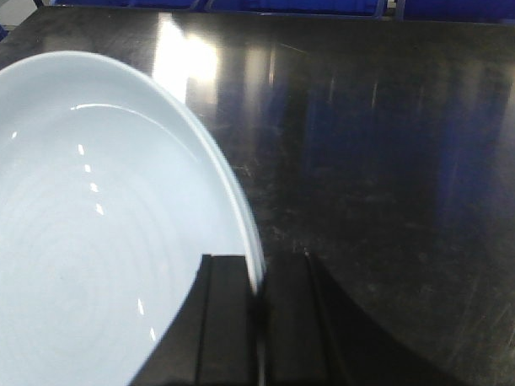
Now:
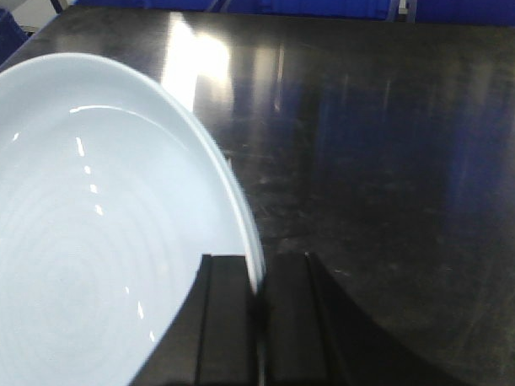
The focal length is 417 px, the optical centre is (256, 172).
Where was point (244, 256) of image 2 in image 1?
on the gripper
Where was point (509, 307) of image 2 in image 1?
[495, 332]
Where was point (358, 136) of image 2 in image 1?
[338, 143]
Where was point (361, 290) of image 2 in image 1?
hidden
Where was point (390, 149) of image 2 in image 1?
[372, 158]
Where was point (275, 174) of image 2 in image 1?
[250, 186]
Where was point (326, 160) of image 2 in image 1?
[304, 170]
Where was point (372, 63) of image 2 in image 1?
[354, 65]
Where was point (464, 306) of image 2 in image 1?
[447, 331]
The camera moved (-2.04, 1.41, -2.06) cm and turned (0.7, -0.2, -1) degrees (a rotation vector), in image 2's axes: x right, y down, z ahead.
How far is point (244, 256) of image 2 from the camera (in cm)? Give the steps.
In image 1: it moves with the camera, so can't triangulate
Estimated depth ~ 10.7 cm
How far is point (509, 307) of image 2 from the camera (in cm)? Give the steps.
In image 1: (495, 332)
Lens distortion: small
Without the rotation = (495, 332) rotated by (-0.7, 0.2, 1) degrees = (495, 342)
Parallax in y = 342 - 307 = 35 px
Pixels from centre = 342 - 172 = 170 px
Depth = (focal length * move down - pixels from centre * move ahead) / parallax = (417 * 1.41 - 170 * (-2.06)) / 35 = (587.97 - (-350.2)) / 35 = 938.17 / 35 = 26.8 cm
